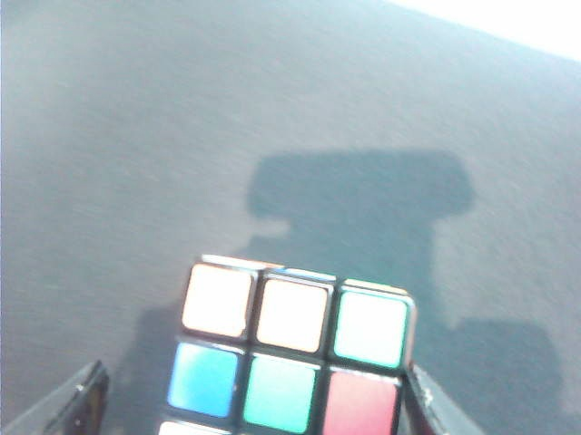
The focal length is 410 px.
> From the camera's viewpoint, is the surface at <395, 346> closer in than the surface at <145, 278>?
Yes.
> Need the farther of the surface at <80, 138> and the surface at <374, 391> from the camera.
surface at <80, 138>
> Range to the surface at <138, 391>? [meters]
0.163
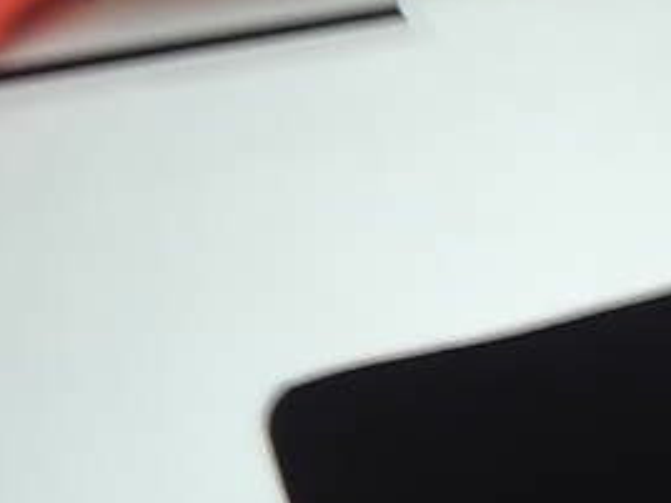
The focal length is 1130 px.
> From the camera's viewpoint, is the surface at <76, 38> closer in than the surface at <41, 221>?
No.
> Need the farther of the surface at <249, 236> and the surface at <3, 454> from the camera.
surface at <249, 236>
> Range to the surface at <246, 196>? [meters]
0.508
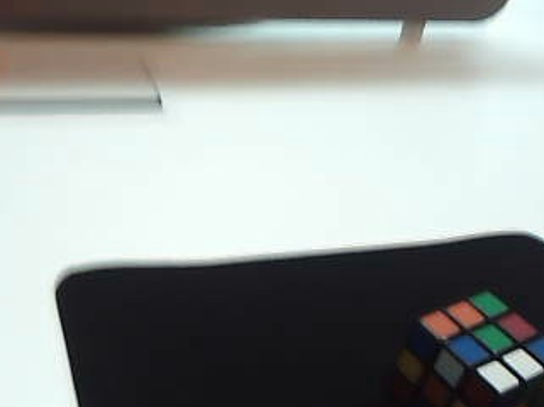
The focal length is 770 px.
> From the camera's viewpoint, is the surface at <343, 268> closer in than the surface at <436, 180>?
Yes.
> Need the farther of the surface at <199, 384> and the surface at <173, 138> from the camera.
surface at <173, 138>
> Range to the surface at <104, 301>? [meters]
0.452
